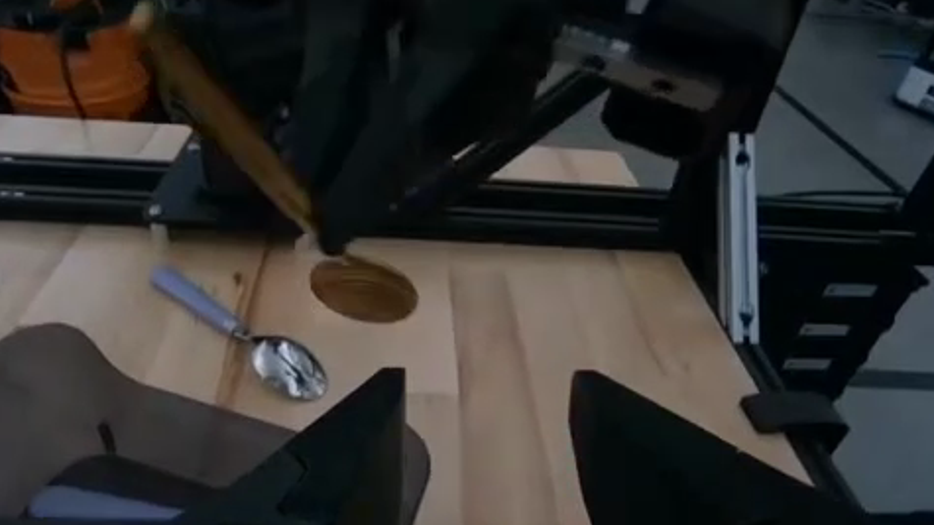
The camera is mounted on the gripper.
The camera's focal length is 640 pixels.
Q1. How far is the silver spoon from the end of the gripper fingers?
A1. Roughly 11.4 inches.

